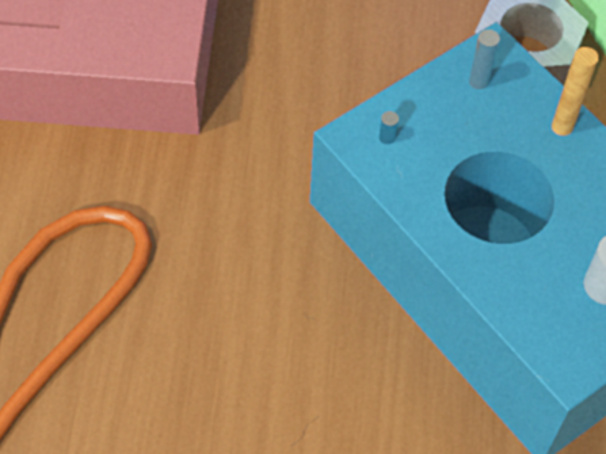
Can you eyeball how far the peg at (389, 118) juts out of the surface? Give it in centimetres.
1.1
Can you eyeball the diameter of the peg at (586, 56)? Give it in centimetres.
0.8
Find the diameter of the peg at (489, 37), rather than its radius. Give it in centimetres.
0.7
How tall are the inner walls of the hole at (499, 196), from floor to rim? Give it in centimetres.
3.5
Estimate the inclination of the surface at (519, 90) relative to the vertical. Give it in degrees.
90
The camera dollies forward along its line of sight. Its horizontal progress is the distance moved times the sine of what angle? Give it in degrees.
31
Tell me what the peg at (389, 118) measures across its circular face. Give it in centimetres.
0.6
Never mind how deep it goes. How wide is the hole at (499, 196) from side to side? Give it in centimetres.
3.7
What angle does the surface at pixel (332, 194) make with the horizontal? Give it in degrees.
90
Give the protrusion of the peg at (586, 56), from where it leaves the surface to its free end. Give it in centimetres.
3.8
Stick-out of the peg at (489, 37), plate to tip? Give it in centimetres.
2.4
